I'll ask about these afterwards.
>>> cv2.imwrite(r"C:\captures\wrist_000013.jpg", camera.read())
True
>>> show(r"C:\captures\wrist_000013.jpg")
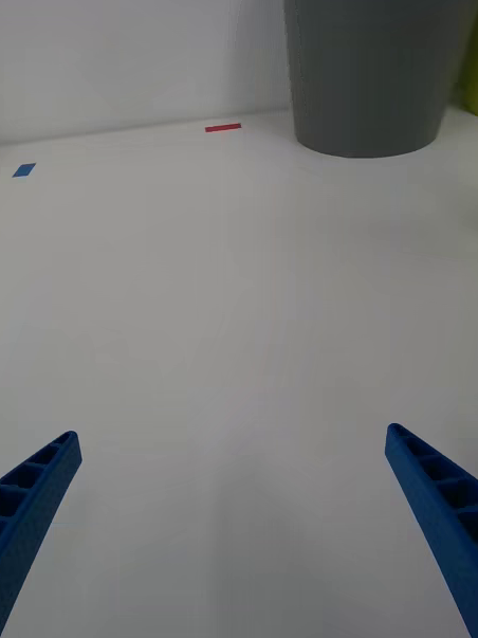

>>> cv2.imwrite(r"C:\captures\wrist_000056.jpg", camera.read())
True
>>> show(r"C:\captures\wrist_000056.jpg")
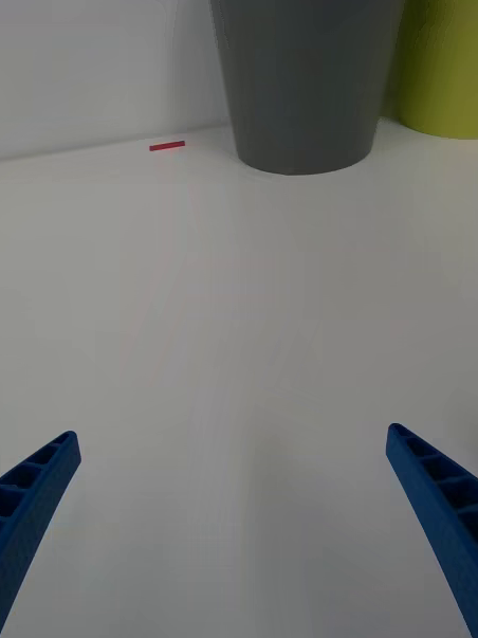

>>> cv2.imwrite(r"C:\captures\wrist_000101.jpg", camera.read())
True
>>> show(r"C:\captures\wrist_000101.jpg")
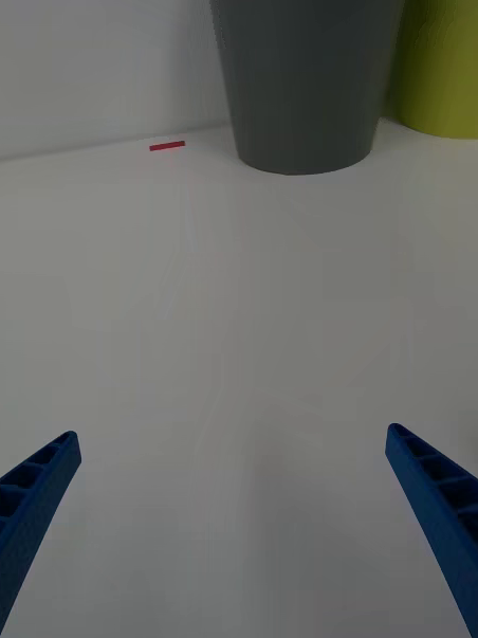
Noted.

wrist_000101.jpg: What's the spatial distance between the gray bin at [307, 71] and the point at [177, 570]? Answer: 38.6 cm
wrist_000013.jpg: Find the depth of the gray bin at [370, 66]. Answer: 36.3 cm
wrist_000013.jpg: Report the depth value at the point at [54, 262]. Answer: 33.2 cm
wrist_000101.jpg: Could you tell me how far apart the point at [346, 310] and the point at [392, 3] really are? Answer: 27.7 cm
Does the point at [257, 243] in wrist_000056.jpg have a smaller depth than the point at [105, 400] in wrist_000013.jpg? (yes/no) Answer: no
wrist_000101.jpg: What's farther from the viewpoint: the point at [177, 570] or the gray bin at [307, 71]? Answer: the gray bin at [307, 71]
